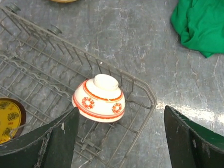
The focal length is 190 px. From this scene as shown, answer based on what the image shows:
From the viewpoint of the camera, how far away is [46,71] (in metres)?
0.50

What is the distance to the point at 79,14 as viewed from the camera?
548mm

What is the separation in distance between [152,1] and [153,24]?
0.07 m

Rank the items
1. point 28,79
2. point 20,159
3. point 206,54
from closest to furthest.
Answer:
point 20,159
point 206,54
point 28,79

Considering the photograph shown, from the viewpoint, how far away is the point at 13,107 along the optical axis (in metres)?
0.42

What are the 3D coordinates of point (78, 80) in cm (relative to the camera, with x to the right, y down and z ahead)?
(-8.2, -0.8, 48.4)

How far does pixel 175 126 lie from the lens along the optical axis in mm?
115

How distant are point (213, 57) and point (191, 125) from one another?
433 mm

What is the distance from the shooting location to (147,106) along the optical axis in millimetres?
447

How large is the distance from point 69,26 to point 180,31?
0.30 meters

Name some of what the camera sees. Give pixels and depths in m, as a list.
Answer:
- dish rack [22, 55]: 0.523 m
- small red-and-white bowl [98, 98]: 0.358 m

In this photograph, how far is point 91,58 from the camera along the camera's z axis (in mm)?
501

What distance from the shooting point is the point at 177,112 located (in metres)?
0.13

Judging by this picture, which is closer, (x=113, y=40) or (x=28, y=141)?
(x=28, y=141)

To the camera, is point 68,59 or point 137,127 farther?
point 68,59

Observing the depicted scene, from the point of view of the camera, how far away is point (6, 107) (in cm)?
40.9

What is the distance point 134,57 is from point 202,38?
17.0 cm

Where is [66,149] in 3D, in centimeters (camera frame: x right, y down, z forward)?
(-2.8, 4.0, 11.8)
